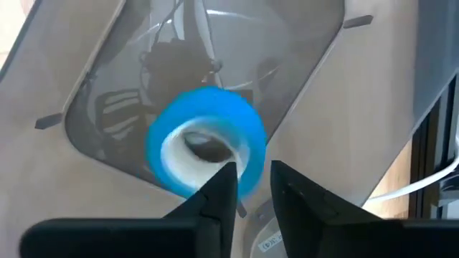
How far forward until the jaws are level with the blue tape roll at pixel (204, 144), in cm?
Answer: 4.4 centimetres ahead.
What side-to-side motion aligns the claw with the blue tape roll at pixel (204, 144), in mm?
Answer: My estimate is 27 millimetres left.
